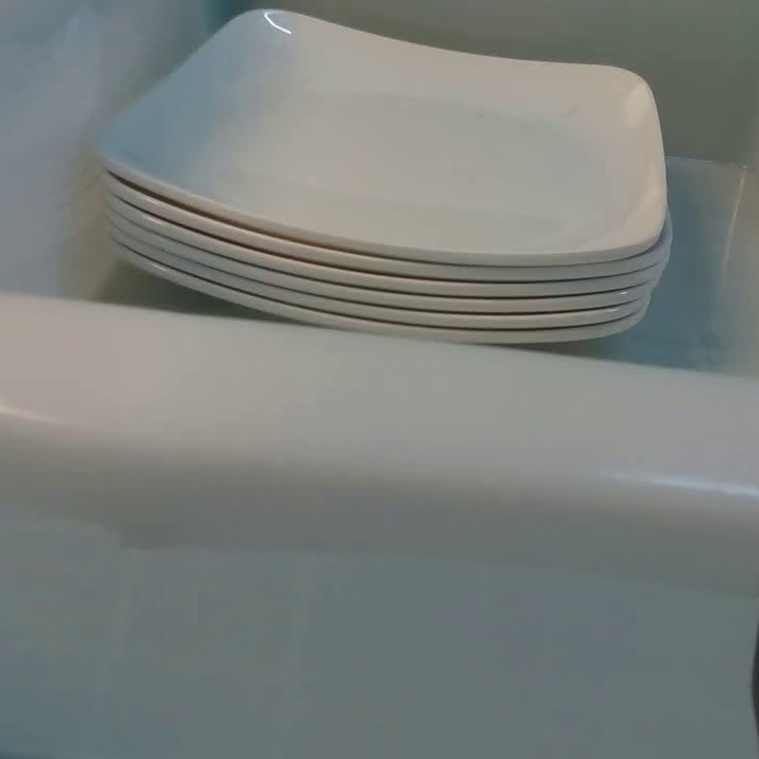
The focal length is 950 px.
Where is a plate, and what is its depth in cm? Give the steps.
Pixel: (357, 140)
Endpoints: (138, 100), (665, 190)
Size in pixels = √((665 − 138)² + (190 − 100)²) = 535 px
Physical size ≈ 23.3 cm
Depth = focal length × physical size ÷ size in pixels = 950 × 23.3 ÷ 535 = 41.4 cm
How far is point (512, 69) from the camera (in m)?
0.54
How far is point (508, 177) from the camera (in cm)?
44.3
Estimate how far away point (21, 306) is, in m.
0.14
